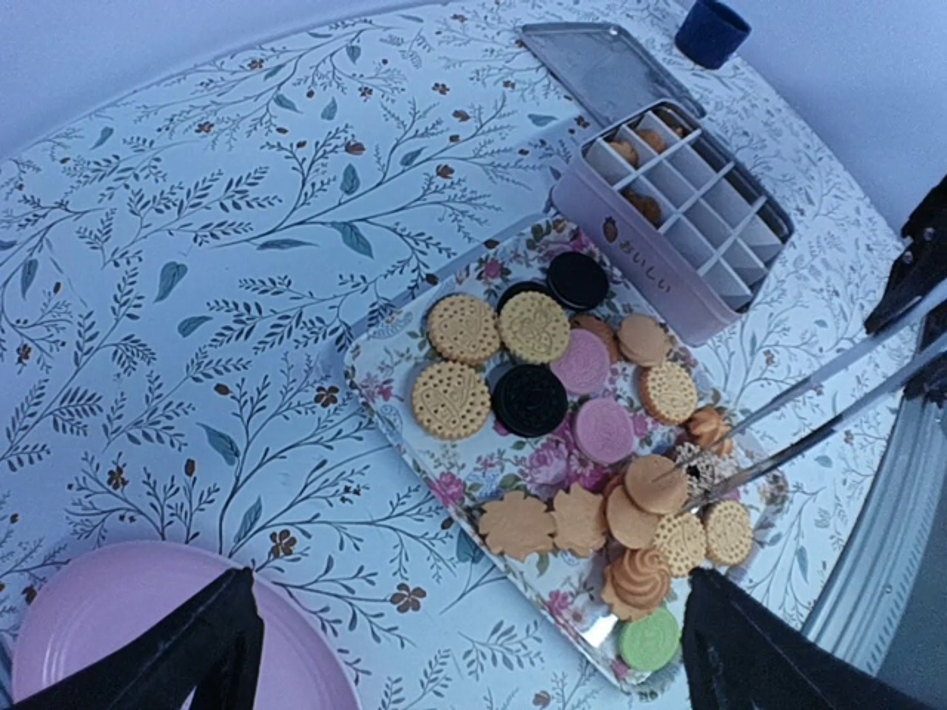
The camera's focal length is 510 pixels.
To blur out the part of the pink divided box at <675, 281> for privacy, which half of the image should I blur, left or right? right
Suppose the picture were reflected as in a mirror. Where would the tan round cookie at <656, 484> sit relative to the gripper, left or right? left
